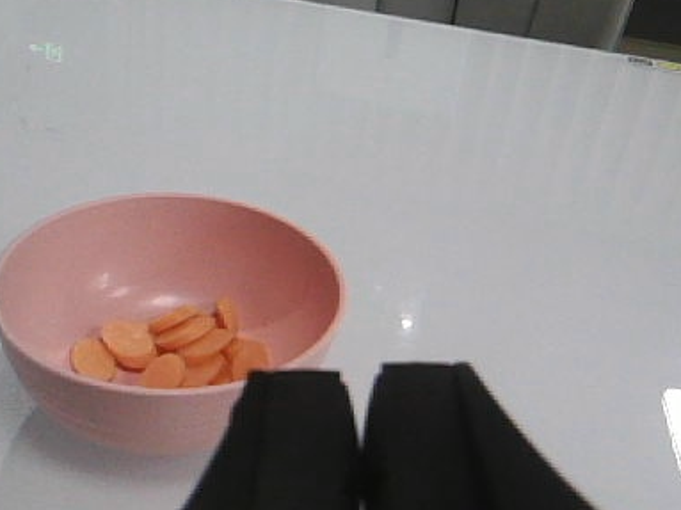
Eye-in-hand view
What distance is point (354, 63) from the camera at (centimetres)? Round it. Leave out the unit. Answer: 75
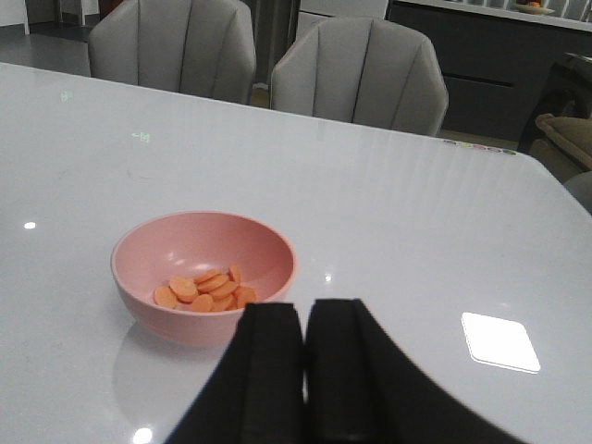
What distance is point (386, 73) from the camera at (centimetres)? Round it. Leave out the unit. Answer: 123
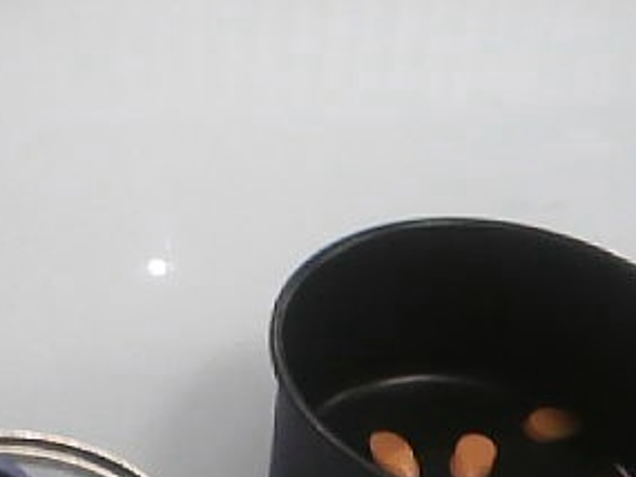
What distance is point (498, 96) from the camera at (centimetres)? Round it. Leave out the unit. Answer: 75
